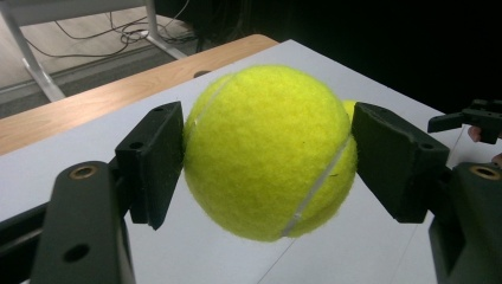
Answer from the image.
(1) Verify: width of the tennis ball located at (x=269, y=142) > 5.2 cm?
Solution: Yep.
